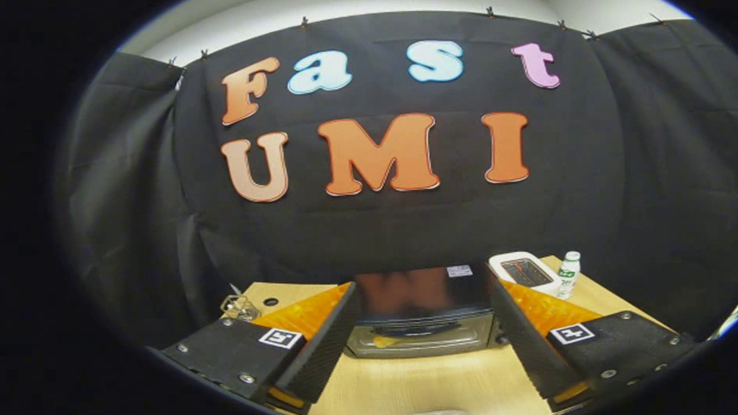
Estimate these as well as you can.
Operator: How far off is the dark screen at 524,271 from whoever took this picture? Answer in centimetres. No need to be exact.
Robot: 56
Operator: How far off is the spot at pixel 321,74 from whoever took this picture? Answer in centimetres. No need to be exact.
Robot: 79
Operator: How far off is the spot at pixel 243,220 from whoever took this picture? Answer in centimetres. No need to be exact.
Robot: 98
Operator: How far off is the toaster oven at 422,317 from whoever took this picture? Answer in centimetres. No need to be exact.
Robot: 43
